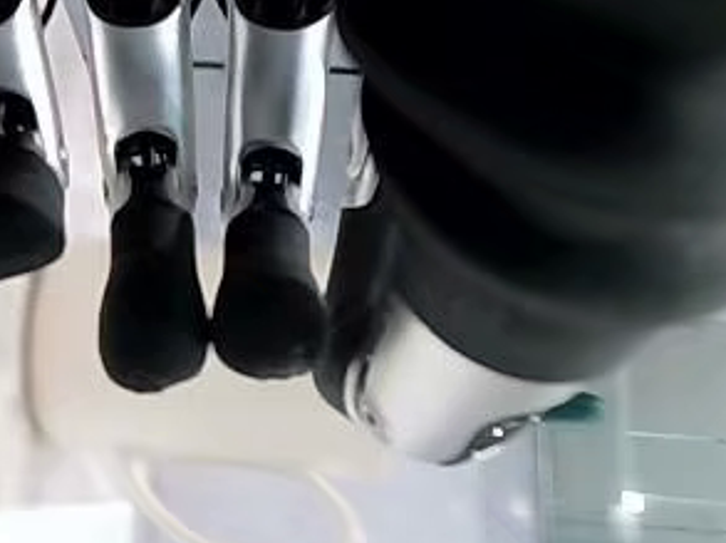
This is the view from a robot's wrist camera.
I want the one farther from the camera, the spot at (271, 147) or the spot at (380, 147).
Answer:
spot at (271, 147)
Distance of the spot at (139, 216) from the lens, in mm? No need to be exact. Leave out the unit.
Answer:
145
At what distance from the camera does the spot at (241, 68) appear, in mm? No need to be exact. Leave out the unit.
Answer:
133
